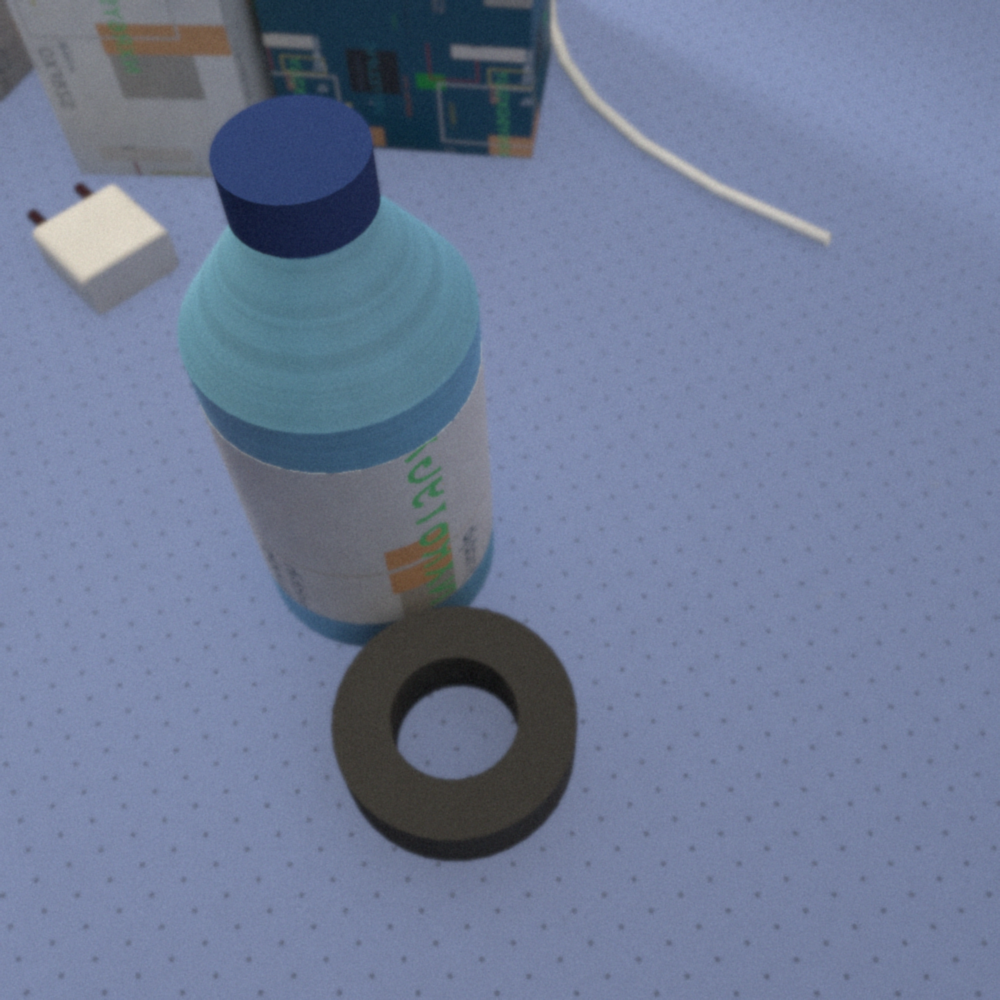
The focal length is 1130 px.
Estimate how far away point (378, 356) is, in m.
0.223
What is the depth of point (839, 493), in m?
0.334
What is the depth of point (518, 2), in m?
0.361
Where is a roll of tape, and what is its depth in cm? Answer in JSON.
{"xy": [431, 667], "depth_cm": 29.0}
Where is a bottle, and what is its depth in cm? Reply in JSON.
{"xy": [340, 375], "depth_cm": 22.2}
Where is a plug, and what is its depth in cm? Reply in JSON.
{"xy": [105, 247], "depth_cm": 37.1}
